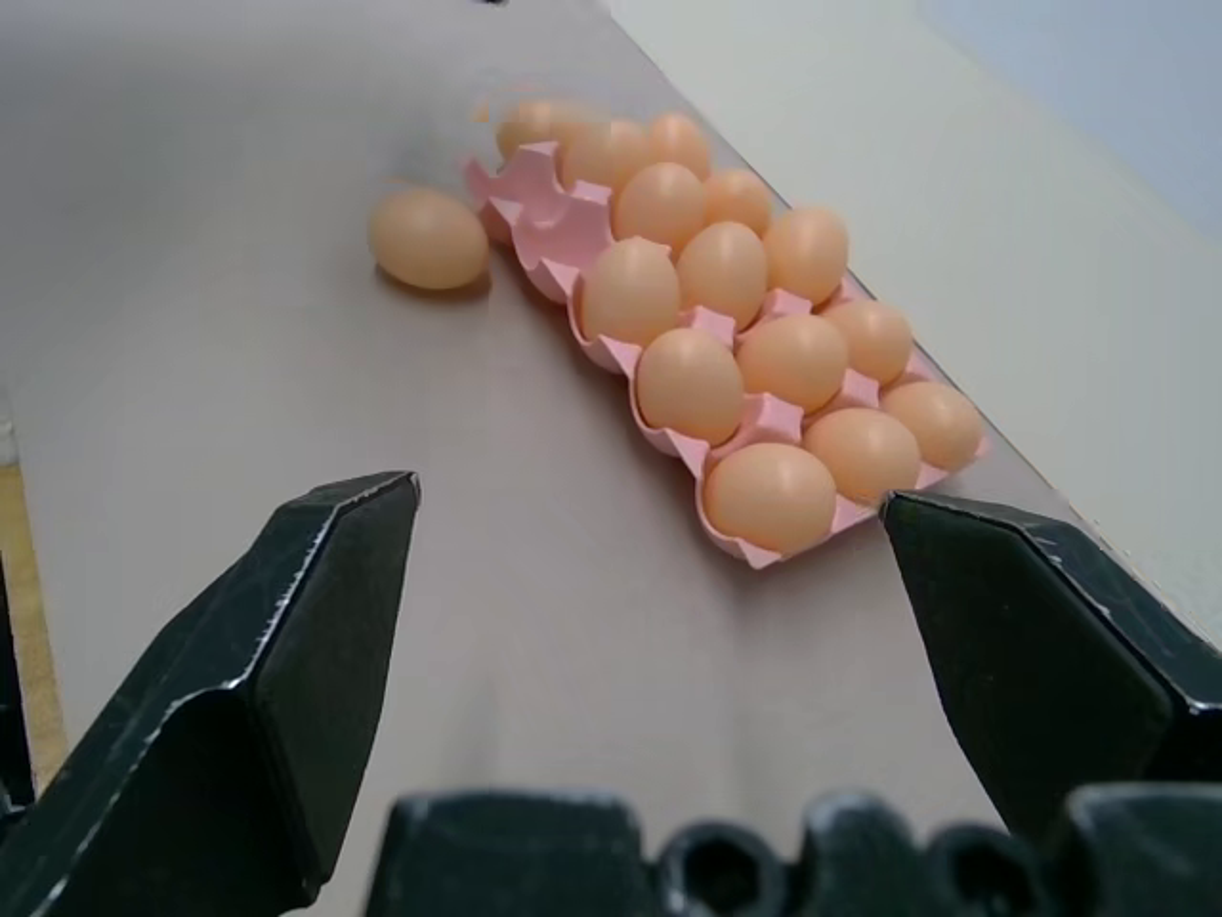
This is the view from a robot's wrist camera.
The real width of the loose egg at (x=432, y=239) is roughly 5 cm.
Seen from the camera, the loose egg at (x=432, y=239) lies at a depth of 29 cm.
